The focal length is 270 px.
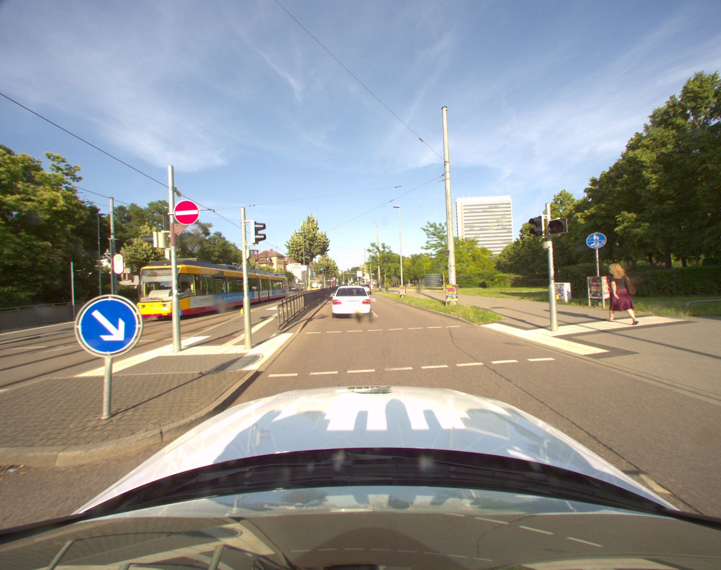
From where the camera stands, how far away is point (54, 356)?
22.2 feet

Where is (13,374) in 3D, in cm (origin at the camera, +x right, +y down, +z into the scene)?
(-681, 174, 522)

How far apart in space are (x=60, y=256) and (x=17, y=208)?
4.29m

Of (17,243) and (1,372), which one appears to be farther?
(17,243)

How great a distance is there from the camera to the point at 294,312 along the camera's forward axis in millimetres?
11819

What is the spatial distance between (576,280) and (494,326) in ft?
33.6

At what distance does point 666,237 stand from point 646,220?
2.18 m

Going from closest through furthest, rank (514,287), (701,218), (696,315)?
1. (696,315)
2. (701,218)
3. (514,287)

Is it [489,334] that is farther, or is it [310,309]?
[310,309]

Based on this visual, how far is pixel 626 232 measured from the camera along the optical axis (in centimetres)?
1750

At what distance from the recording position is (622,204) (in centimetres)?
2085

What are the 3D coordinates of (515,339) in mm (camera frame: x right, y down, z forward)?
(3800, 1414, 6833)

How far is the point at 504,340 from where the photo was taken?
678cm

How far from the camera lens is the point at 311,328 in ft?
31.5

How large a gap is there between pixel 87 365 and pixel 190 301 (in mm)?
10301

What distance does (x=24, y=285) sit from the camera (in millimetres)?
19410

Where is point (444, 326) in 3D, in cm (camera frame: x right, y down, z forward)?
(271, 146, 925)

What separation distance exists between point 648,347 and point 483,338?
303 centimetres

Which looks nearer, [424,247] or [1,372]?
[1,372]

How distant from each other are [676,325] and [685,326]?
0.47 feet

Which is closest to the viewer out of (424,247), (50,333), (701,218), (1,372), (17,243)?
(1,372)

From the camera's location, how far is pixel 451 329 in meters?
8.49

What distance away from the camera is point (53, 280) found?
20.4 meters
